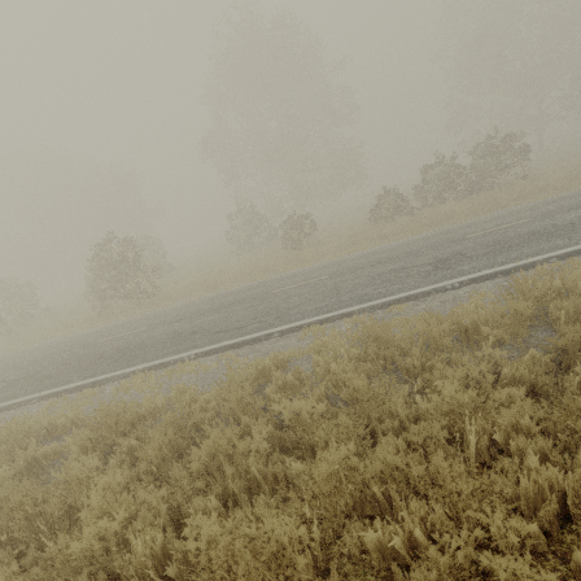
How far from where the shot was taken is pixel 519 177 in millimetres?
23452

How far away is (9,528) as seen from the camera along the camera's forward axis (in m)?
4.18

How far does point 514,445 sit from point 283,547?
92.5 inches

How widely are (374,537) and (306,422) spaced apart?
169 centimetres

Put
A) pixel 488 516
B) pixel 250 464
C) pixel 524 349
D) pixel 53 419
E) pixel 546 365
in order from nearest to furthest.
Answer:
pixel 488 516
pixel 250 464
pixel 546 365
pixel 524 349
pixel 53 419

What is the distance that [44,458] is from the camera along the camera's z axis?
19.1 feet

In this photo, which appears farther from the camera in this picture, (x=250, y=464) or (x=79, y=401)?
(x=79, y=401)

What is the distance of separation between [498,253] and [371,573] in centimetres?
882

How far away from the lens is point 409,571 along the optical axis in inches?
124

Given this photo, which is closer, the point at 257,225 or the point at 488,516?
the point at 488,516

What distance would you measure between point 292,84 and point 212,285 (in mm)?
24563

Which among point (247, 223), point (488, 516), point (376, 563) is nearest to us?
point (376, 563)

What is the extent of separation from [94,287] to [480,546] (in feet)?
61.5

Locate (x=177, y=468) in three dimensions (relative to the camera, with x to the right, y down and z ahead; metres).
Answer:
(-1.28, 2.01, 4.37)

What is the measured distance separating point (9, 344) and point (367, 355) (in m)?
20.0

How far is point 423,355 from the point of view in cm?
580

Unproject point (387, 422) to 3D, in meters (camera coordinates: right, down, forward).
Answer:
(1.09, 1.52, 4.79)

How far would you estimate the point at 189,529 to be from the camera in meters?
3.52

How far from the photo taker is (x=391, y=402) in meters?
4.83

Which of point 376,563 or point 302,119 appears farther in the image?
point 302,119
